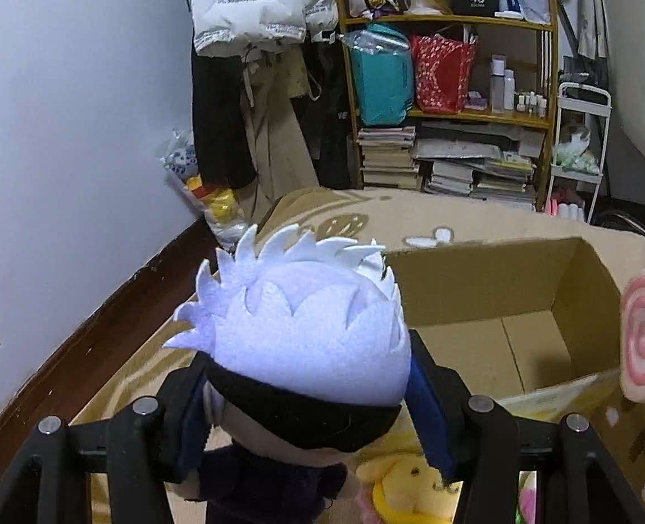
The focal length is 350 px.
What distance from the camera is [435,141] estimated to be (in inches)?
43.67

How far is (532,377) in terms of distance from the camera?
0.944ft

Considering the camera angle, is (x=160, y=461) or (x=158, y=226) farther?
(x=158, y=226)

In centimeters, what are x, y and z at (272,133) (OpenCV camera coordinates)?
(-16.6, -43.1, 110.4)

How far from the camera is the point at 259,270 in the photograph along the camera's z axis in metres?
0.106

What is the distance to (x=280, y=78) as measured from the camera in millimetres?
1009

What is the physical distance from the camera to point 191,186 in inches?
43.28

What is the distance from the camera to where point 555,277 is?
30.4cm

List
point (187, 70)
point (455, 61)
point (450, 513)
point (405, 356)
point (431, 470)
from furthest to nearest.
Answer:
point (187, 70)
point (455, 61)
point (431, 470)
point (450, 513)
point (405, 356)

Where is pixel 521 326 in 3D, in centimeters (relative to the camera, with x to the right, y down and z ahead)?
(21.9, 7.3, 33.3)

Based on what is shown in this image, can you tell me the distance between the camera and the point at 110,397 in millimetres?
335

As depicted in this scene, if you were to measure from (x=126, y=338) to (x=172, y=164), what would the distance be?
622 millimetres

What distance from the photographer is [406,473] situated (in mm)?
207

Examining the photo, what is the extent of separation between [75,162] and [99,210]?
0.594ft

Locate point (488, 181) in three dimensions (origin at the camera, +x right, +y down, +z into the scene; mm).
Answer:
(592, -282, 1111)

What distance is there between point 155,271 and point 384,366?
1271mm

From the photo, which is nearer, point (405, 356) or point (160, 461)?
point (160, 461)

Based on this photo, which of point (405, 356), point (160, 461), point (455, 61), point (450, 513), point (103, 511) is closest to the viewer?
point (160, 461)

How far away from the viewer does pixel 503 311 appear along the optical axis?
341 mm

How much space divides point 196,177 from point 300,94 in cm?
45.0

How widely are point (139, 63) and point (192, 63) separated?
20.3 cm

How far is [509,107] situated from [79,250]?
4.893 feet

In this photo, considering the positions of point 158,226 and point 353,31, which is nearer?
point 353,31
